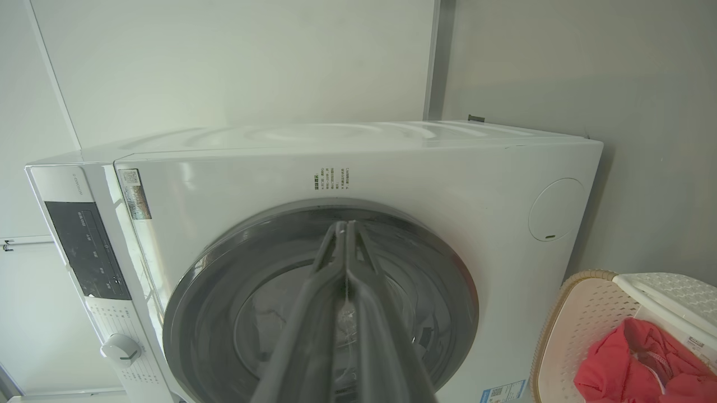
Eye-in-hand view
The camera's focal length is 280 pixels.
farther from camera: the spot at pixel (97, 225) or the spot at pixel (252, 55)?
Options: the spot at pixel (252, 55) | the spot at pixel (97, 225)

the spot at pixel (252, 55)

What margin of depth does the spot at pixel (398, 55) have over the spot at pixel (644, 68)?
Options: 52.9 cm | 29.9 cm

52.9 cm

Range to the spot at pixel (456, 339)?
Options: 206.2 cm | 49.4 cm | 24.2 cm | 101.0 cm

49.4 cm

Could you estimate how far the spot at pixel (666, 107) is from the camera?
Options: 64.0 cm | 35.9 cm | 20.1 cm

35.9 cm

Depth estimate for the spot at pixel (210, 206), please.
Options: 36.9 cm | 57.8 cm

36.9 cm

